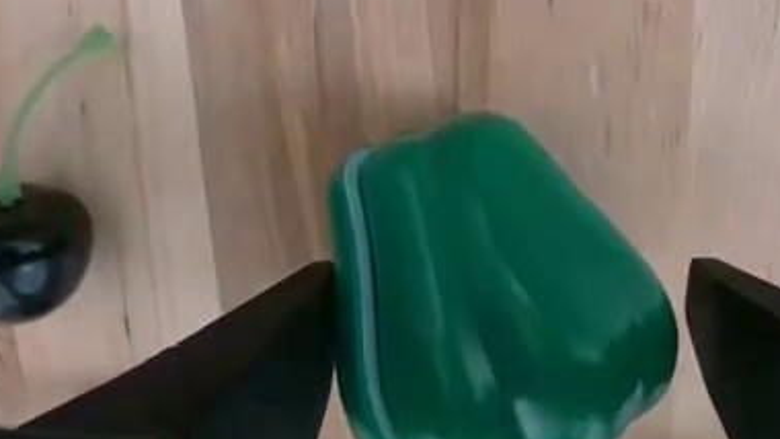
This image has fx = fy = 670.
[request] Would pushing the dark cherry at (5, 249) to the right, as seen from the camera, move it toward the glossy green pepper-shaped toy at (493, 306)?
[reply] yes
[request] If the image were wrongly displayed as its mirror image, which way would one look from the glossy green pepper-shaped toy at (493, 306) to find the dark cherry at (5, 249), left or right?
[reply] right
